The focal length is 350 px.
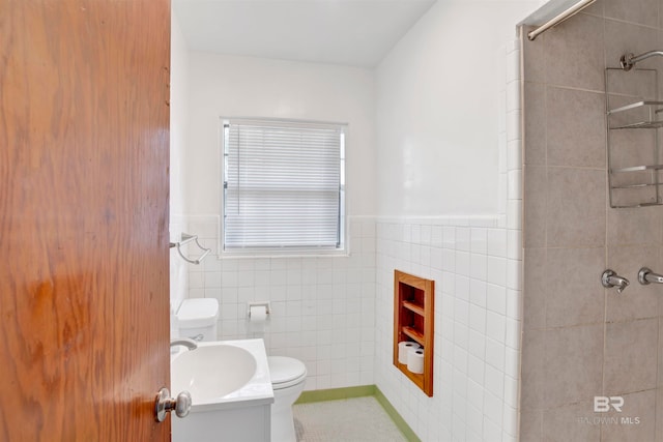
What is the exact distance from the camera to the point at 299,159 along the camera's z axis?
2672 millimetres

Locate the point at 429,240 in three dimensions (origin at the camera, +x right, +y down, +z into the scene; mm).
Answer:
(542, 109, 1938)

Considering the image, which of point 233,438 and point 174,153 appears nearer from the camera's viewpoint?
point 233,438

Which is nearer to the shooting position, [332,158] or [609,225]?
[609,225]

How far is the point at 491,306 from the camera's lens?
1.46 meters

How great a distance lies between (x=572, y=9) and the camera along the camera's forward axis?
1.14 metres

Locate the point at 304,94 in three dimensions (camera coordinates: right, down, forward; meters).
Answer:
(-0.21, -0.94, 2.61)

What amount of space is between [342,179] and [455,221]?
3.91 feet

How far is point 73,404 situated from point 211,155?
7.28ft

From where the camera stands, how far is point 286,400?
2.04 metres

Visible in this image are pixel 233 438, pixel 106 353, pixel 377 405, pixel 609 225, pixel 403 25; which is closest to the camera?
pixel 106 353

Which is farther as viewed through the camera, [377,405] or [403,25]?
[377,405]

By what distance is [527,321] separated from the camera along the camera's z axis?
4.39 ft

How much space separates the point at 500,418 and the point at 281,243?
175cm

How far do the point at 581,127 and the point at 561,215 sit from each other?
363 millimetres

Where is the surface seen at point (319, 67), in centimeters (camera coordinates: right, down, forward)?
(-9, -115, 262)

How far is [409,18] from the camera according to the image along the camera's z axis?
2.04 m

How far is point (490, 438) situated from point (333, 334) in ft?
4.50

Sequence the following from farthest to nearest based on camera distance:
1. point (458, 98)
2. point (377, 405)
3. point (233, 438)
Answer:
point (377, 405)
point (458, 98)
point (233, 438)

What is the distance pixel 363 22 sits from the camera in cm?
209

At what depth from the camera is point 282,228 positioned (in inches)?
104

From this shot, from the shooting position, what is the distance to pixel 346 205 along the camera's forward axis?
2.70m

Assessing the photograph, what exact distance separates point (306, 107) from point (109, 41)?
7.06ft
